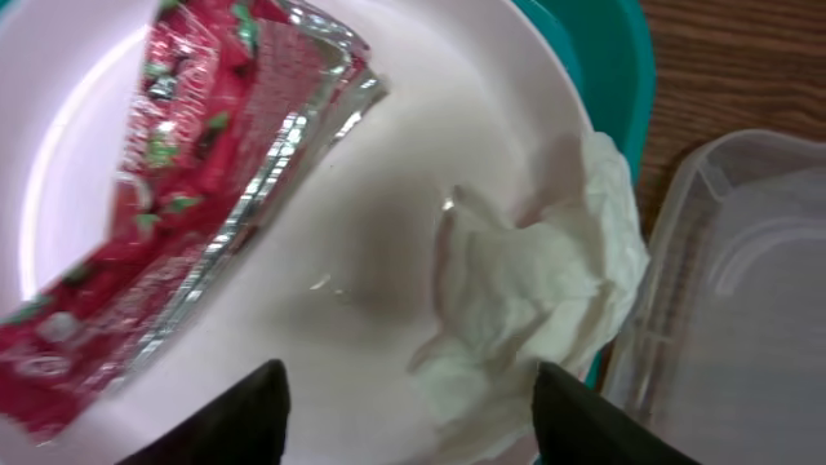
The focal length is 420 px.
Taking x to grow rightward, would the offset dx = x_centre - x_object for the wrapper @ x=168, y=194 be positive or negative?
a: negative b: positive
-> b
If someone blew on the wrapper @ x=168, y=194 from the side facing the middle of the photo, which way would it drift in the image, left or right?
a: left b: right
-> a
